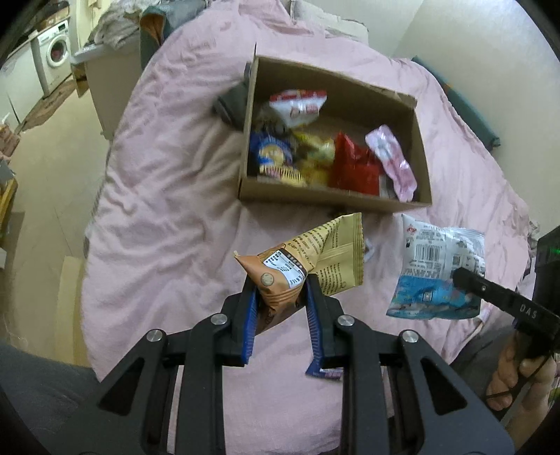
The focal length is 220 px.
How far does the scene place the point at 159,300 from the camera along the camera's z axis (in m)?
0.199

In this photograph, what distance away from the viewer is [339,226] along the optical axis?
14.4 cm

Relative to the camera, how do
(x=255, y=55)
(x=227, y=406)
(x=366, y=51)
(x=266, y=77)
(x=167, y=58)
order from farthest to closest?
1. (x=366, y=51)
2. (x=167, y=58)
3. (x=266, y=77)
4. (x=255, y=55)
5. (x=227, y=406)

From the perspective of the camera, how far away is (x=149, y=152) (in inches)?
10.99

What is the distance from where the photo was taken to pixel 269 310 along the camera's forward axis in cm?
10.2

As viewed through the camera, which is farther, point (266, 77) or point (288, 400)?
point (266, 77)

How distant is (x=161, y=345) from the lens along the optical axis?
2.40 inches

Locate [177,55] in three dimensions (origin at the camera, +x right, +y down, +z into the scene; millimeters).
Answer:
(-220, -359, 312)

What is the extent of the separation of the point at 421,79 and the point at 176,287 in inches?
54.12

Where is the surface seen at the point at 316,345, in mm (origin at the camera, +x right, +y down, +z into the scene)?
(14, 48, 75)

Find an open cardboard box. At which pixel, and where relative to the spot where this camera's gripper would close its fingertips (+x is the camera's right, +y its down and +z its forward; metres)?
[422,165], offset (0.230, -0.132, 0.157)

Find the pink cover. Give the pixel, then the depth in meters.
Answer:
[158,210], 0.238 meters

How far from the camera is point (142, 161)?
27.0 centimetres

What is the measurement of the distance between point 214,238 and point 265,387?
181 mm

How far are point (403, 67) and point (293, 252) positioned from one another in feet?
4.460

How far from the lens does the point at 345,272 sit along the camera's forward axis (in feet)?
0.498

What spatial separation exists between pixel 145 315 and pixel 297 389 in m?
0.181

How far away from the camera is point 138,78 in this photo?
0.497m

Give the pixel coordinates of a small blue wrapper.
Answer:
[324, 371]

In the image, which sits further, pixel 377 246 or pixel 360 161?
pixel 377 246
